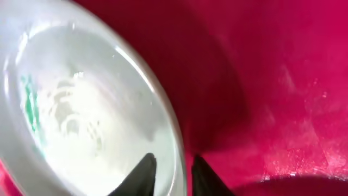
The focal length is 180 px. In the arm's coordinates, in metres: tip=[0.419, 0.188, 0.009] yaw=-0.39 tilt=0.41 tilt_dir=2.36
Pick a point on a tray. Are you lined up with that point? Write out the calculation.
Tray: pixel (261, 82)
Going straight down, the gripper lands at: (179, 151)
Gap right in the picture ≈ 0.039 m
Gap up in the picture ≈ 0.044 m
Picture right, in the arm's axes = (cos(yaw), sin(yaw)) = (cos(-0.39), sin(-0.39)) = (0.925, -0.380)
Picture up, in the arm's axes = (-sin(yaw), cos(yaw)) = (0.380, 0.925)
Move = gap right × picture right + gap up × picture up = 0.039 × (0.925, -0.380) + 0.044 × (0.380, 0.925) = (0.053, 0.026) m
Goal = tip + move = (0.419, 0.188) + (0.053, 0.026) = (0.472, 0.214) m
Length of the move = √(0.053² + 0.026²) = 0.059 m
Lined up (within 0.02 m)? 0.059 ≥ 0.02, so no
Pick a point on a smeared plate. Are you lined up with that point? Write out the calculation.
Smeared plate: pixel (81, 109)
Going straight down, the gripper lands at: (179, 151)
Gap right in the picture ≈ -0.076 m
Gap up in the picture ≈ 0.015 m
Picture right, in the arm's axes = (cos(yaw), sin(yaw)) = (cos(-0.39), sin(-0.39)) = (0.925, -0.380)
Picture up, in the arm's axes = (-sin(yaw), cos(yaw)) = (0.380, 0.925)
Move = gap right × picture right + gap up × picture up = -0.076 × (0.925, -0.380) + 0.015 × (0.380, 0.925) = (-0.065, 0.043) m
Goal = tip + move = (0.419, 0.188) + (-0.065, 0.043) = (0.354, 0.231) m
Length of the move = √((-0.065)² + 0.043²) = 0.078 m
Lined up (within 0.02 m)? 0.078 ≥ 0.02, so no
